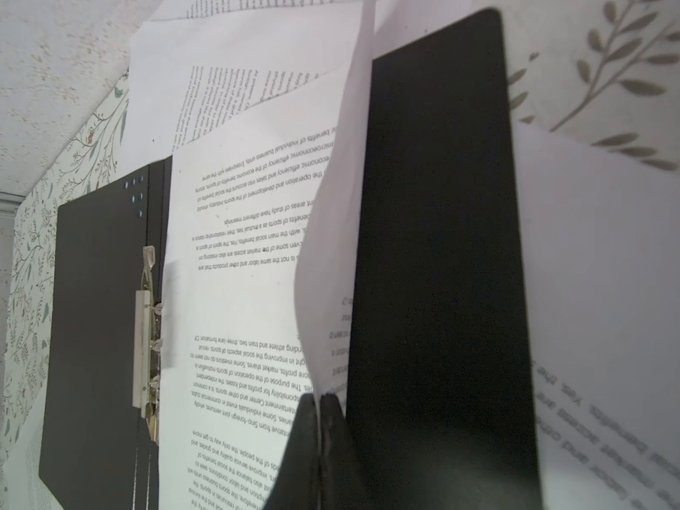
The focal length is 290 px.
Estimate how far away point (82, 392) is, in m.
0.286
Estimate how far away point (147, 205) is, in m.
0.241
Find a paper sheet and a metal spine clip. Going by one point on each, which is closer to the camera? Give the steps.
Paper sheet: pixel (627, 239), depth ≈ 8.3 cm
Metal spine clip: pixel (148, 310), depth ≈ 18.8 cm
Depths: 8.3 < 18.8
Closer to the camera: paper sheet
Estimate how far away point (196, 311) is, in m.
0.193
